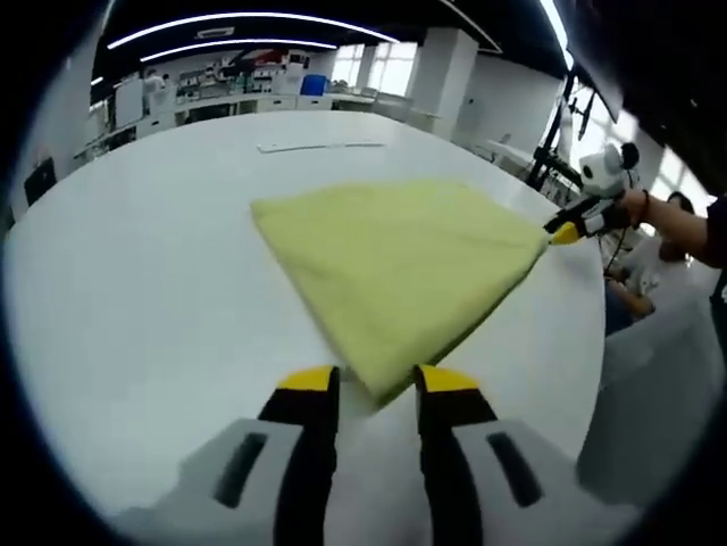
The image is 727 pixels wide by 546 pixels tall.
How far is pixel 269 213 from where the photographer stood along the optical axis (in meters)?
0.22

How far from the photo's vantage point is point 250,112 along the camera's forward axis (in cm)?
181.5

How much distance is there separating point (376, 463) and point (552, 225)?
40.3 centimetres

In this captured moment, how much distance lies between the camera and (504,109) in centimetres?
357.7

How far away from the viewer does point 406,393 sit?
12.4 cm

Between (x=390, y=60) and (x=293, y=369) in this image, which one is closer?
(x=293, y=369)

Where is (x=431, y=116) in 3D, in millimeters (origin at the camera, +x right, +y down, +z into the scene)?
(912, -2440, 3258)

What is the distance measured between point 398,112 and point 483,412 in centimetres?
292.7

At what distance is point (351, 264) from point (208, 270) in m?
0.12

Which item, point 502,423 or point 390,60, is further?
point 390,60

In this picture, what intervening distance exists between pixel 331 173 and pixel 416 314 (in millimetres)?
258

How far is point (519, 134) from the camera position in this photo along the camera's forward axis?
11.809 ft

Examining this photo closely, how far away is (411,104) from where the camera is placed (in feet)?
7.67

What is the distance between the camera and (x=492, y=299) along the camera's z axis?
195mm

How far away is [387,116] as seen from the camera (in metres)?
2.34

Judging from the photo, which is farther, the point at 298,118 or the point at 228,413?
the point at 298,118

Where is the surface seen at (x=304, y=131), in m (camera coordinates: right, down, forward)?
(-0.179, -0.349, 0.527)
